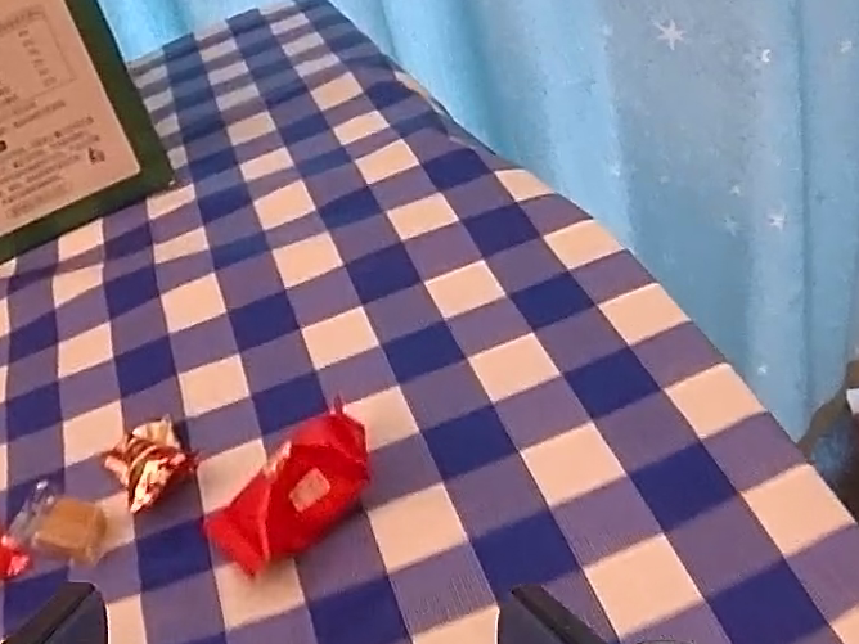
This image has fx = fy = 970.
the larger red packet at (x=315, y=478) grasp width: 3.1 cm
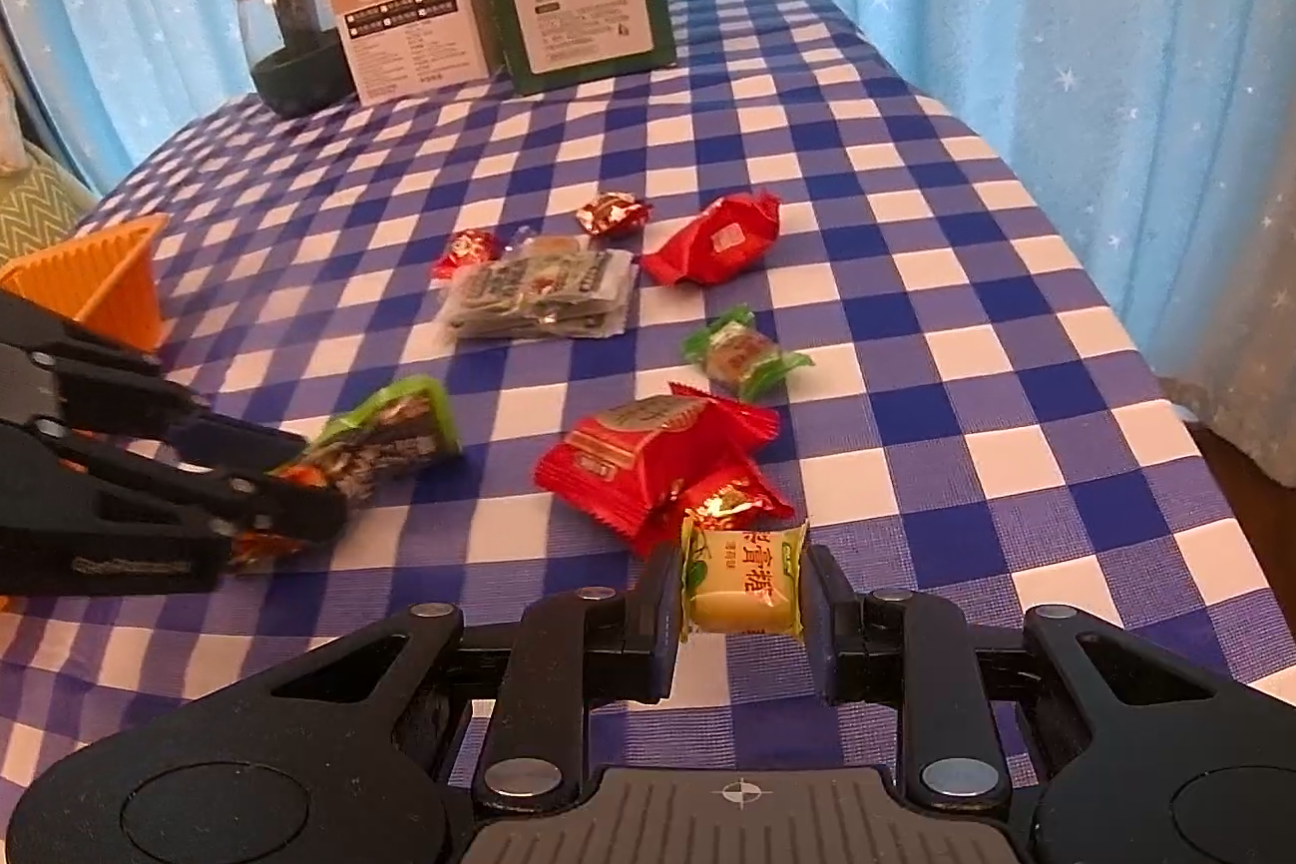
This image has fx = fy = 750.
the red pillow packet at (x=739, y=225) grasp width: 2.9 cm
